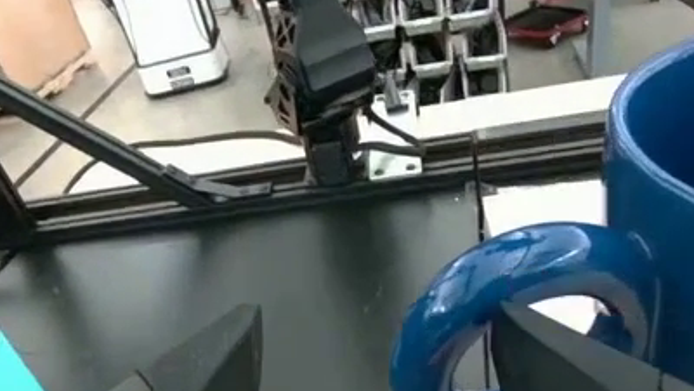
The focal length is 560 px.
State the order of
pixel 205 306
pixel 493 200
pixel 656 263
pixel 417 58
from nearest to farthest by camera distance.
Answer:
pixel 656 263
pixel 493 200
pixel 205 306
pixel 417 58

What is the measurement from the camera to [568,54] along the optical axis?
9.514 feet

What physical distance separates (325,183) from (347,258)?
99 mm

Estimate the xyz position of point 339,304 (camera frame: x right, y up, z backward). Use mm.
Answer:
(-7, -85, -431)

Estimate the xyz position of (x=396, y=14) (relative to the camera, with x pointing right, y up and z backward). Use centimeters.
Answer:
(18.2, 67.5, -216.6)

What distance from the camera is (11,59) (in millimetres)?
3746

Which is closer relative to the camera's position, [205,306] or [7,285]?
[205,306]

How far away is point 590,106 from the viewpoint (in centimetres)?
59.0

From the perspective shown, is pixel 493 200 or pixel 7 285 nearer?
pixel 493 200

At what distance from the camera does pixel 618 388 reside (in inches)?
2.72

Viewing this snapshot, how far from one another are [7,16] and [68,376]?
4.158 metres

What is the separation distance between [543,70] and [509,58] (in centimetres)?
25.1

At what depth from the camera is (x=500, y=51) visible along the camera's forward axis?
2.219 m

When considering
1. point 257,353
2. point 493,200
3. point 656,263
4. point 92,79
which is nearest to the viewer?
point 257,353

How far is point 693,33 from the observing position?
280.7 cm

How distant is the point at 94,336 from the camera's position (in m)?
0.455

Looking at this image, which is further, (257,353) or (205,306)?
(205,306)

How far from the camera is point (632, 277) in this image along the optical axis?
0.384 ft

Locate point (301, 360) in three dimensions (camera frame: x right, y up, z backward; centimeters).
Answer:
(-3.3, -11.7, -39.1)

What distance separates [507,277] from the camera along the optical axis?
11.5 centimetres

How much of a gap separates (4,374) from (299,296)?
0.696 ft

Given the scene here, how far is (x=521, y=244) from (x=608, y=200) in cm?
3.0

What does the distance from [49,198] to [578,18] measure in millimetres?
2977
